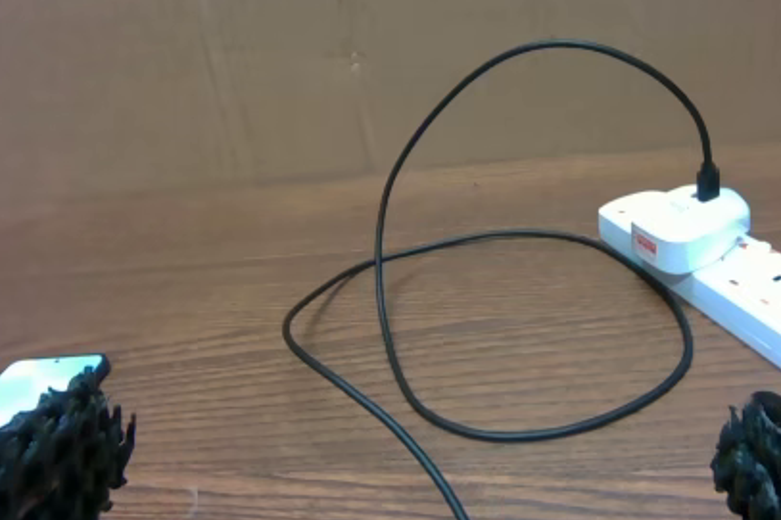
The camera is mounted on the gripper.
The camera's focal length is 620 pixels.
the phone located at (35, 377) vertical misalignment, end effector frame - down by 21.0 cm
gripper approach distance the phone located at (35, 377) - 24.8 cm
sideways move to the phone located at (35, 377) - left by 26.8 cm
